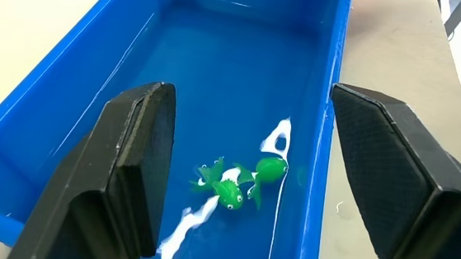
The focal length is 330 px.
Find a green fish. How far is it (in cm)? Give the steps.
Position in the image: (226, 188)
Edge pixels: (203, 165), (231, 209)
Size in the image = sqrt((231 - 203)^2 + (209 - 165)^2) = 52 px
True size ≈ 3.4 cm
Depth = focal length * true size / size in the image = 330 * 3.4 / 52 = 21.6 cm
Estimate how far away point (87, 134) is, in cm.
6.4
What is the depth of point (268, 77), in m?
0.27
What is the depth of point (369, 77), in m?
0.30
